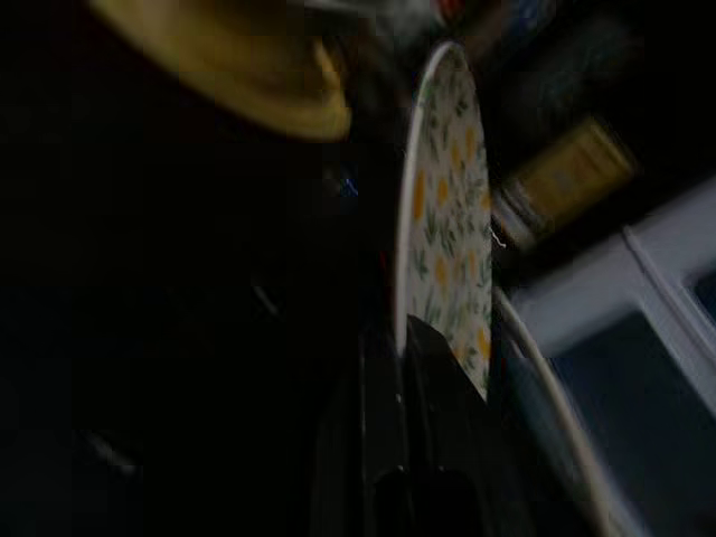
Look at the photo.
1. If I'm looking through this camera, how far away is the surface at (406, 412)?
Approximately 7.9 cm
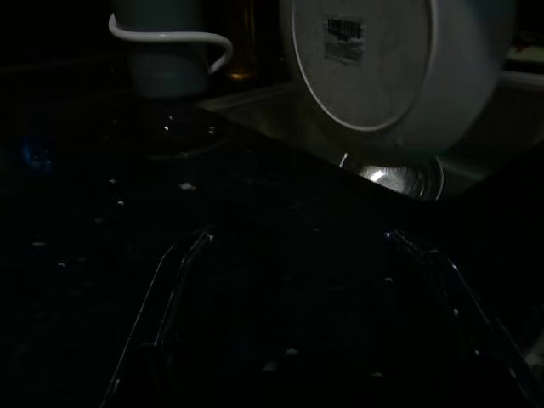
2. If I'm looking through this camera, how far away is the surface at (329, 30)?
Approximately 24.5 cm
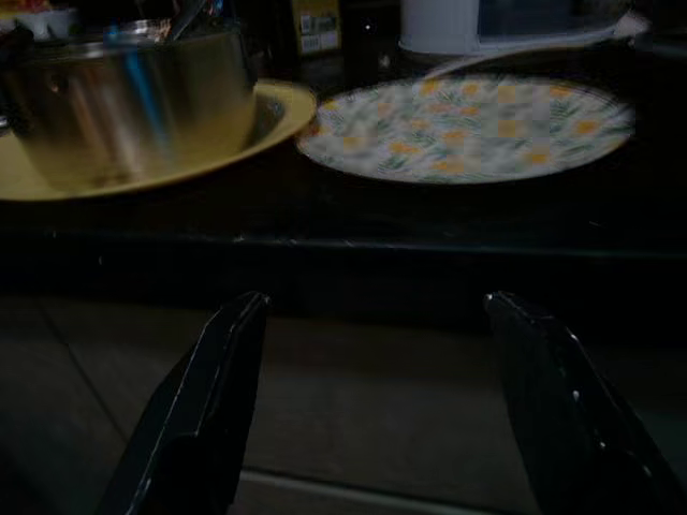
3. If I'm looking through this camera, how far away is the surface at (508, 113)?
Approximately 27.6 cm
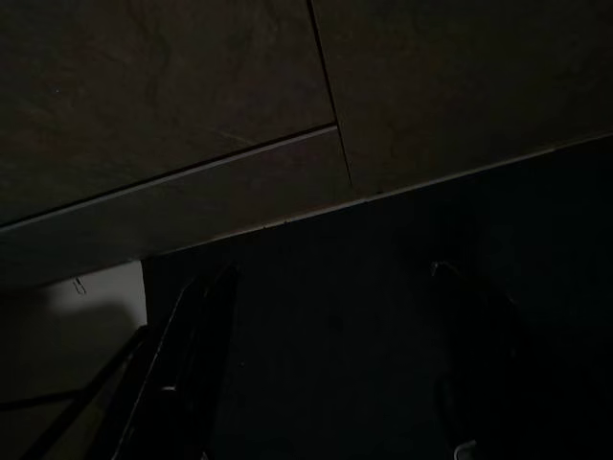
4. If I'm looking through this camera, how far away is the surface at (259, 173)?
Approximately 49.8 cm
